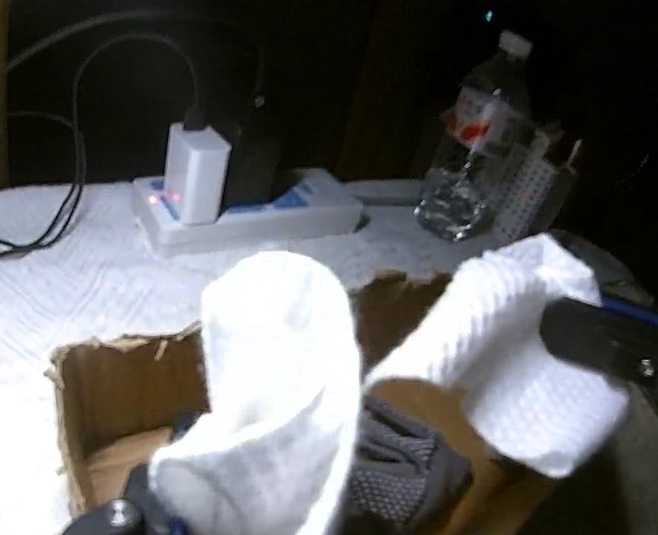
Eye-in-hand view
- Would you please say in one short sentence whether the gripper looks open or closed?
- The gripper looks open, with its two jaws well apart.
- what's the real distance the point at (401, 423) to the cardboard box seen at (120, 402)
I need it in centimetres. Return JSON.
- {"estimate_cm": 14.8}
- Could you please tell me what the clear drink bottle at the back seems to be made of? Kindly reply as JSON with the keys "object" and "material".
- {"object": "bottle", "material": "plastic"}
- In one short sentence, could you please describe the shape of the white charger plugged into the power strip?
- It is a rectangular block with slightly rounded edges.
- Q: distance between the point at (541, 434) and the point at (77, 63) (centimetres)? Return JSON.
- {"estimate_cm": 48.9}
